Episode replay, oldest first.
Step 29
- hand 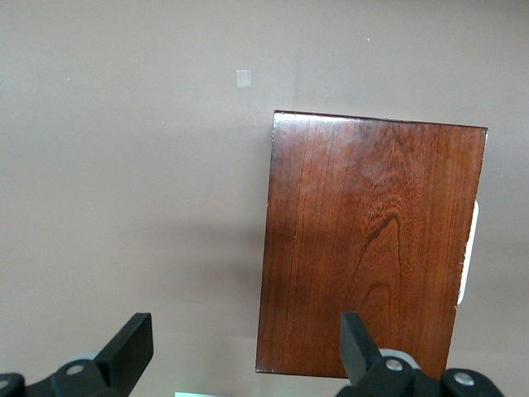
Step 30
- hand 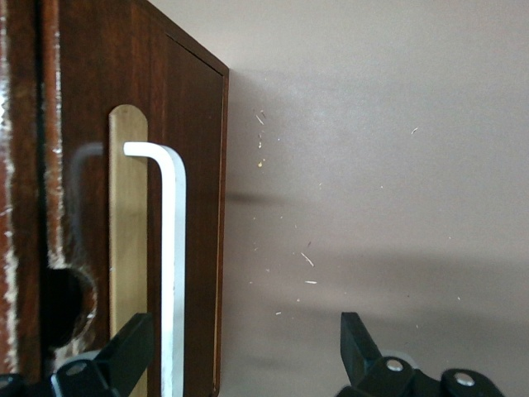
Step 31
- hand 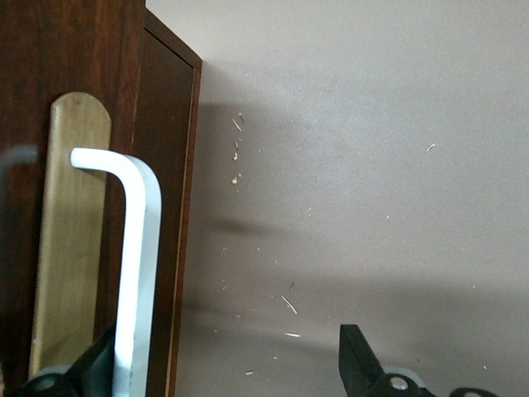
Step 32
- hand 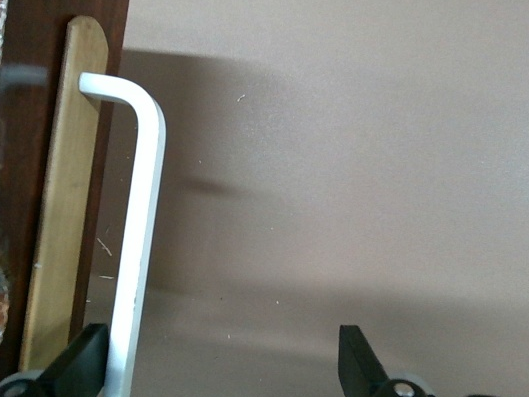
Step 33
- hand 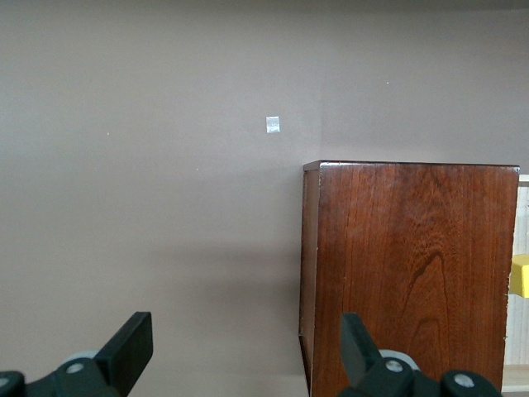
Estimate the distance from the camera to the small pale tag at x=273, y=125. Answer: It's about 604 mm away.
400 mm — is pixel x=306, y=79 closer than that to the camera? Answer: No.
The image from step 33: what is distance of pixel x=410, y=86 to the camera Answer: The depth is 597 mm.
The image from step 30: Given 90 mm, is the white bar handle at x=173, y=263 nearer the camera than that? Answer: No.
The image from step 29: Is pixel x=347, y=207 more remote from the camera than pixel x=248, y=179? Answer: No.
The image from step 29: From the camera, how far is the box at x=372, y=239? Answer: 398 mm.
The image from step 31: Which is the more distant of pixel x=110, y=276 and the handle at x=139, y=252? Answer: Pixel x=110, y=276, it's more distant.
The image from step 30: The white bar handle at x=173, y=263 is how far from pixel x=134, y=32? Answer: They're about 134 mm apart.
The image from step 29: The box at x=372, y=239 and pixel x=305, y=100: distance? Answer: Roughly 296 mm in a straight line.
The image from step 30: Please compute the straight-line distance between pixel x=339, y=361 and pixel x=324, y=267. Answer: roughly 92 mm
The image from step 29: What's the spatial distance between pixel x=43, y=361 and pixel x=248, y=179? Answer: Close to 564 mm.
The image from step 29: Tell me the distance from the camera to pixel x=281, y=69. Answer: It's 565 mm away.
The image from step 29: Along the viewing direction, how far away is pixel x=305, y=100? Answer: Pixel x=305, y=100 sits about 574 mm away.
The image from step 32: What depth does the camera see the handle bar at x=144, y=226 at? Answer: Somewhere near 136 mm.
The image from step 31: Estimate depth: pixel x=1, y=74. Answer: I'd say 108 mm.
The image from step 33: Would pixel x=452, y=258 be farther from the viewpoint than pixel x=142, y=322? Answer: Yes.
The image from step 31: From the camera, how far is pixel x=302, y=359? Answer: Pixel x=302, y=359 sits about 259 mm away.
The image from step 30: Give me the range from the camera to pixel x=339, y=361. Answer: The camera is 305 mm from pixel x=339, y=361.
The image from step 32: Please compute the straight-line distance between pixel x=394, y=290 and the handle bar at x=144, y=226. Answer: roughly 199 mm
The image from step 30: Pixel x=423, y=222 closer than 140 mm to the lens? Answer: No.
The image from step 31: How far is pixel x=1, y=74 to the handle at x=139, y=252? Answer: approx 70 mm
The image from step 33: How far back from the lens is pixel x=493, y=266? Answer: Depth: 413 mm.
